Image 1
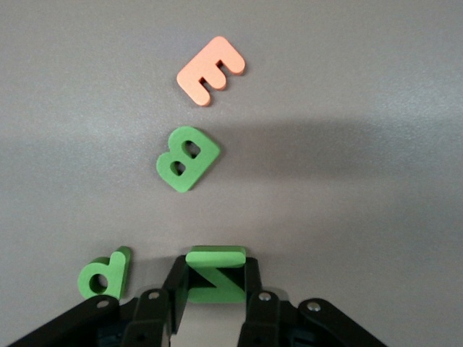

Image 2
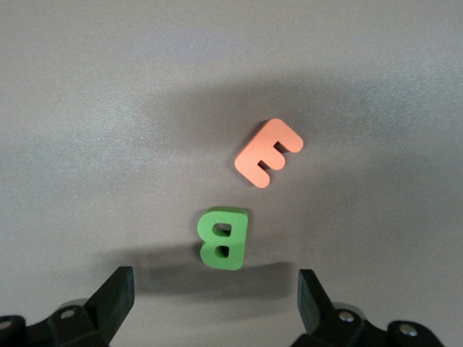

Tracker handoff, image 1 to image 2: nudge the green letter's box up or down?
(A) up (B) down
(B)
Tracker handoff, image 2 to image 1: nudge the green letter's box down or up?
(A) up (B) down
(A)
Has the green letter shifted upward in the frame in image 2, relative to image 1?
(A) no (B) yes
(A)
